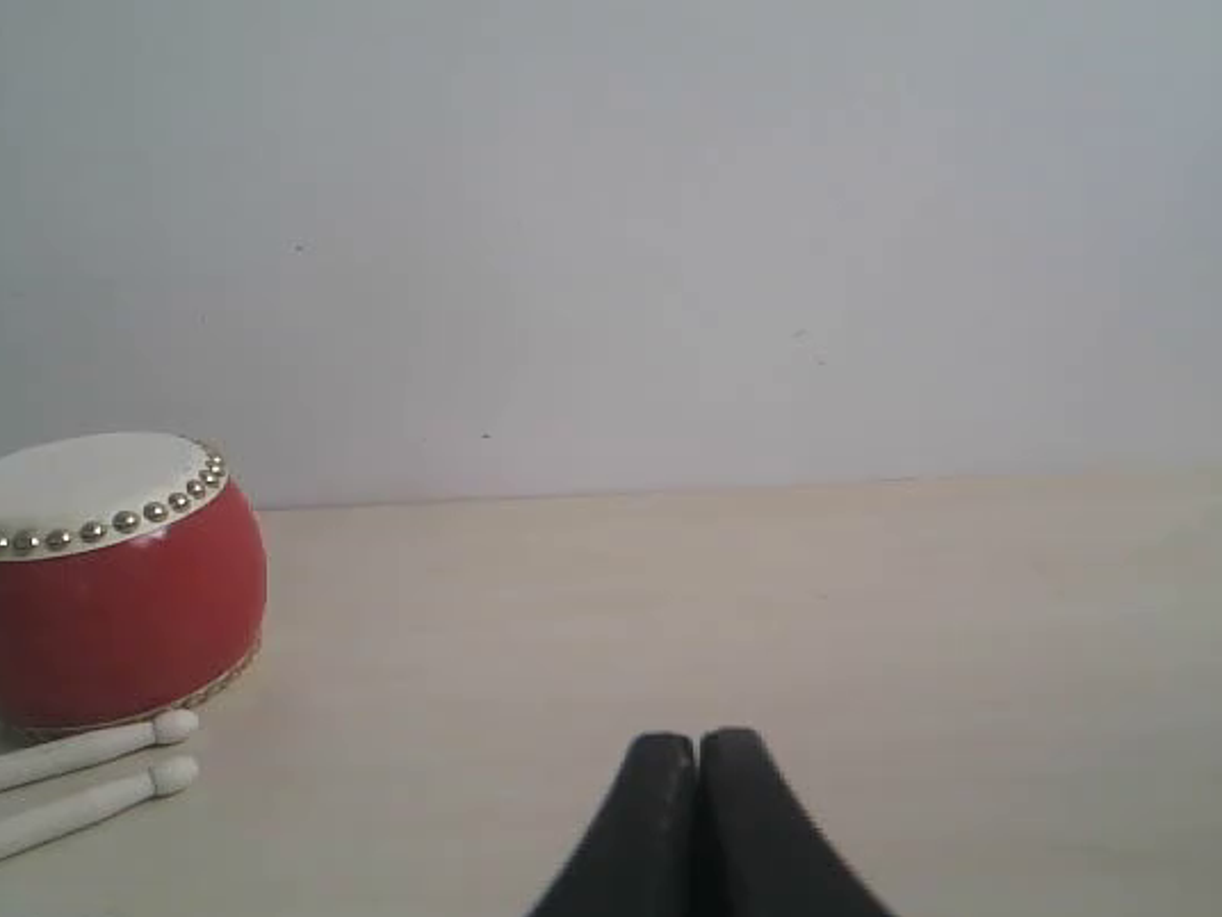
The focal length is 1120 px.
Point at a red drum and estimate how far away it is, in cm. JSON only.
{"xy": [106, 553], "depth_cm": 47.9}
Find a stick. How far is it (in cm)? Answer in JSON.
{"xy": [35, 826], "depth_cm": 45.0}
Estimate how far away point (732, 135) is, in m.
0.60
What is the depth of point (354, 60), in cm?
58.0
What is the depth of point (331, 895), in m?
0.41
